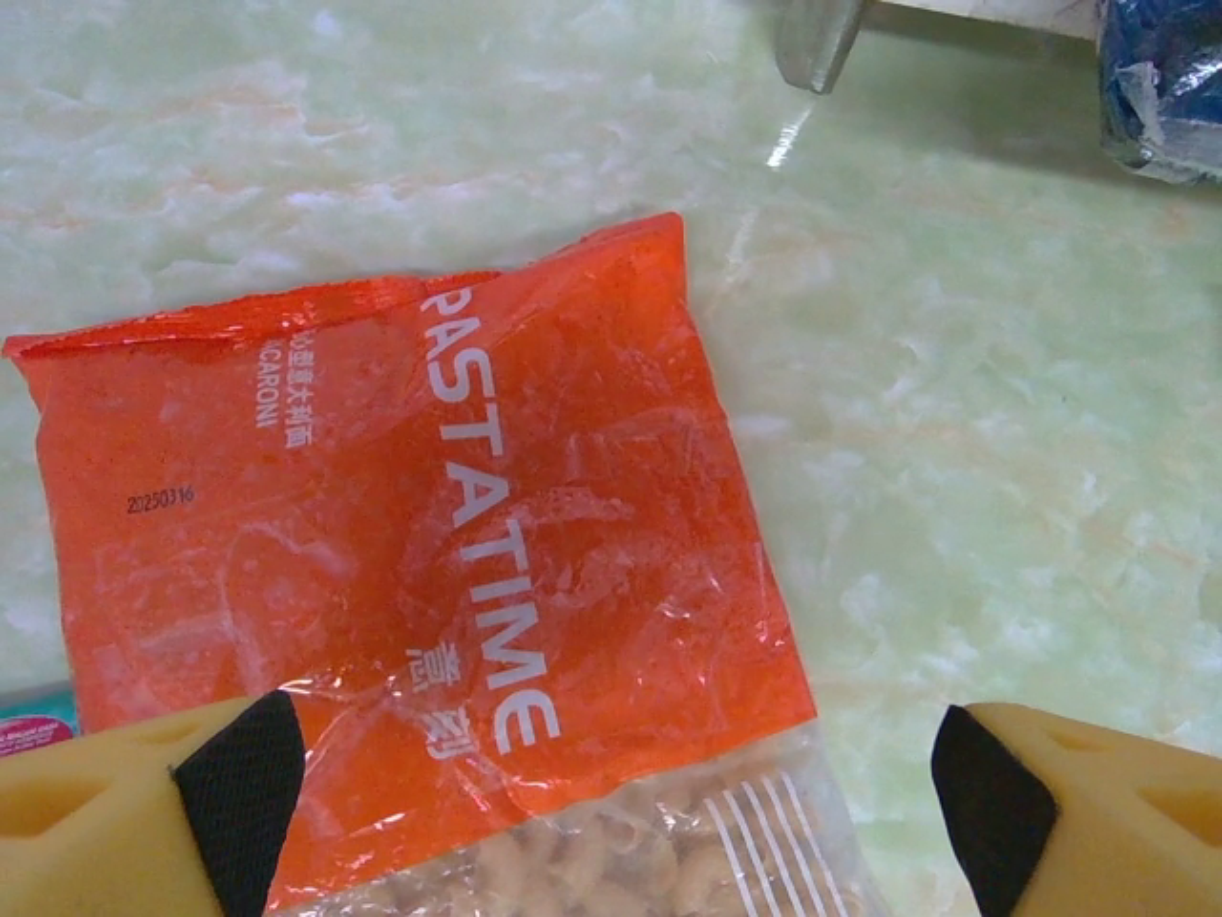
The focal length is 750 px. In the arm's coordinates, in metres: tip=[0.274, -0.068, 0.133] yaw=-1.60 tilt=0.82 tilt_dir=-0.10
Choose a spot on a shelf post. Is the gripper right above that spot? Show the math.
Shelf post: at (818, 39)
Spot straight below the gripper: (588, 692)
Offset right in the picture ≈ 0.071 m
Offset up in the picture ≈ 0.208 m
Picture right, in the arm's axes = (cos(yaw), sin(yaw)) = (cos(-1.60), sin(-1.60)) = (-0.029, -1.000)
Picture up, in the arm's axes = (-sin(yaw), cos(yaw)) = (1.000, -0.029)
Move = offset right · picture right + offset up · picture up = 0.071 · (-0.029, -1.000) + 0.208 · (1.000, -0.029) = (0.206, -0.077) m
New position = tip + move = (0.274, -0.068) + (0.206, -0.077) = (0.480, -0.145) m
Length of the move = √(0.206² + (-0.077)²) = 0.220 m
Lined up (within 0.02 m)? 0.220 ≥ 0.02, so no
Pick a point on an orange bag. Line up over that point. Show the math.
Orange bag: at (421, 574)
Spot straight below the gripper: (588, 692)
Offset right in the picture ≈ -0.043 m
Offset up in the picture ≈ 0.027 m
Picture right, in the arm's axes = (cos(yaw), sin(yaw)) = (cos(-1.60), sin(-1.60)) = (-0.029, -1.000)
Picture up, in the arm's axes = (-sin(yaw), cos(yaw)) = (1.000, -0.029)
Move = offset right · picture right + offset up · picture up = -0.043 · (-0.029, -1.000) + 0.027 · (1.000, -0.029) = (0.028, 0.042) m
New position = tip + move = (0.274, -0.068) + (0.028, 0.042) = (0.302, -0.026) m
Length of the move = √(0.028² + 0.042²) = 0.050 m
Lined up before the move (within 0.02 m)? 0.050 ≥ 0.02, so no
